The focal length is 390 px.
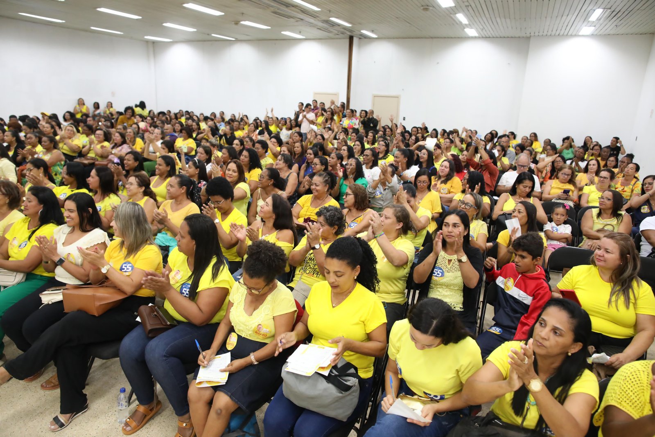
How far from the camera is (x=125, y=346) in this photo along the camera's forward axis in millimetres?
2436

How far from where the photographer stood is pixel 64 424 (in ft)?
8.02

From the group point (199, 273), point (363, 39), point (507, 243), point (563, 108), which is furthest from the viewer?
point (363, 39)

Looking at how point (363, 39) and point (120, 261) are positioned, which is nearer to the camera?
point (120, 261)

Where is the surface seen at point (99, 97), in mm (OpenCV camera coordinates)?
(-9860, -5235, 16781)

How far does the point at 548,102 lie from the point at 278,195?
36.4 feet

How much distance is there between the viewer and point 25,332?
2666mm

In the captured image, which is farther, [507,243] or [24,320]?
[507,243]

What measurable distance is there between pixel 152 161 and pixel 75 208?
13.9 ft

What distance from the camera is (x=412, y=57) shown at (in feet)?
43.5

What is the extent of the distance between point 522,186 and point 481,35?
30.2 ft

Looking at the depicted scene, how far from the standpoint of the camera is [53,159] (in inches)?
233

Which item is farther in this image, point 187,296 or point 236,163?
point 236,163

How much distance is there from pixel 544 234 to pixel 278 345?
3.10 m

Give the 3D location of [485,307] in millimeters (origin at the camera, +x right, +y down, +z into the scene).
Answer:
(1252, 708, 3082)

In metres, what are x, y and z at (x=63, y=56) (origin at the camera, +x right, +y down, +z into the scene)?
(-10.41, -6.37, 15.30)

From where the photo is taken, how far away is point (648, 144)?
28.2ft

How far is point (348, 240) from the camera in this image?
2.23 metres

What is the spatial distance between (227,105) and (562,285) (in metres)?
16.9

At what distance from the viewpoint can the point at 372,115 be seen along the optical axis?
12578 mm

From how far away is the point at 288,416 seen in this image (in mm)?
1981

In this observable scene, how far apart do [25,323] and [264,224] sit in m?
1.84

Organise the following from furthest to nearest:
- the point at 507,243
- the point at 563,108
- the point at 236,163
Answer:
1. the point at 563,108
2. the point at 236,163
3. the point at 507,243
